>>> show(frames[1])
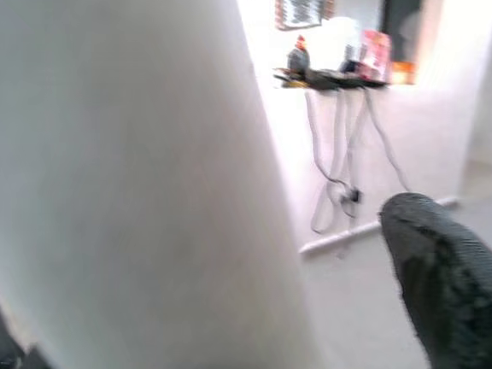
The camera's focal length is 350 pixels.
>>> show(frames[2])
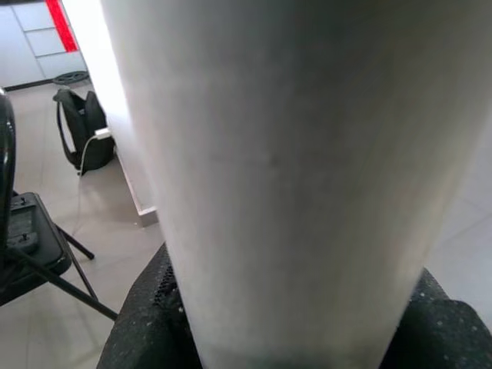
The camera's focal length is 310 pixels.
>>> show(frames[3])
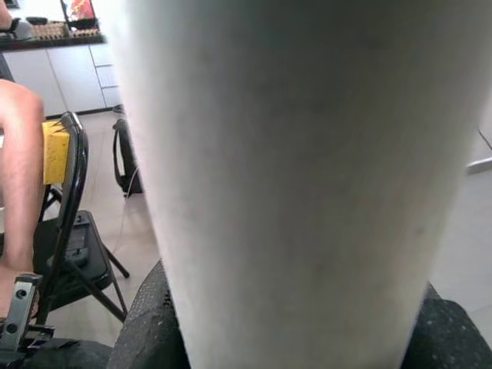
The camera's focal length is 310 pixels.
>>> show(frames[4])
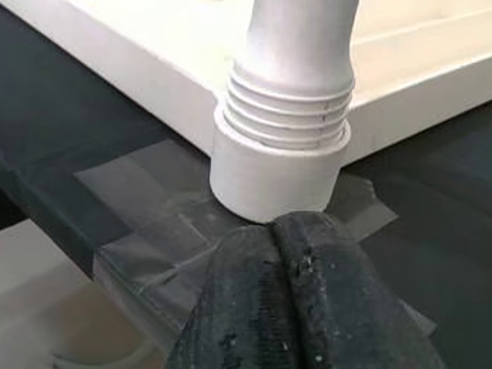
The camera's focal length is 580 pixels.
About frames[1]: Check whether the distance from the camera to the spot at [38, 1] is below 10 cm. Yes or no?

Yes.

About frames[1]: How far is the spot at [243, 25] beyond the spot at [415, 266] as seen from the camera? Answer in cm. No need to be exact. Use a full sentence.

The additional distance from the camera to the spot at [243, 25], beyond the spot at [415, 266], is 3 cm.

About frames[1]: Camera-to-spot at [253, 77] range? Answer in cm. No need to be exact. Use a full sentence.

The depth of the spot at [253, 77] is 10 cm.

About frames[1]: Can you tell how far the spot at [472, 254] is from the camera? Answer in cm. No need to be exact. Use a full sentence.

Along the camera's viewing axis, the spot at [472, 254] is 7 cm out.

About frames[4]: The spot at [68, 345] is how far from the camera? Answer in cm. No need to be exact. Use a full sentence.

The estimated depth of the spot at [68, 345] from the camera is 96 cm.

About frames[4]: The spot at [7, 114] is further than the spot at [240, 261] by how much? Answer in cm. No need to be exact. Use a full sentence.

From the camera, the spot at [7, 114] is more distant than the spot at [240, 261] by 20 cm.

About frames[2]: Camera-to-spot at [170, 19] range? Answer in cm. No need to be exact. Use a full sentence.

The range from the camera to the spot at [170, 19] is 4 cm.

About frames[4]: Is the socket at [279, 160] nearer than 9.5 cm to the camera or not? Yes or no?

No.

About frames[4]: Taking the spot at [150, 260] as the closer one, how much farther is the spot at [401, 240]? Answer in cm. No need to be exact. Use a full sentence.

From the camera, the spot at [401, 240] is more distant than the spot at [150, 260] by 3 cm.

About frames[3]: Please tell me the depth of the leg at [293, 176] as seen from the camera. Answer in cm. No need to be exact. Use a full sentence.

The leg at [293, 176] has a depth from the camera of 5 cm.

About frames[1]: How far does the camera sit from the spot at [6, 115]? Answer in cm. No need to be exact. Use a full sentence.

The range from the camera to the spot at [6, 115] is 8 cm.

